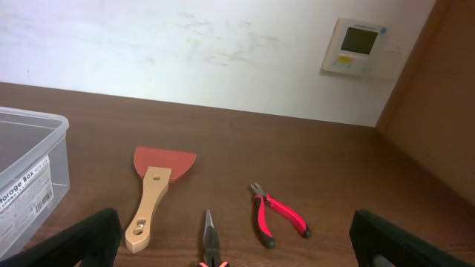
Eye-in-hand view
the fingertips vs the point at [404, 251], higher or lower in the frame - higher
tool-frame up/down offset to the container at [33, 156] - 4.0 cm down
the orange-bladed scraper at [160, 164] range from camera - 37.2 cm
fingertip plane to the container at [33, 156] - 11.9 cm
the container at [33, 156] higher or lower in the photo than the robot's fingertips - higher
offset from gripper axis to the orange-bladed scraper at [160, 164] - 11.7 cm left; 12.8 cm down
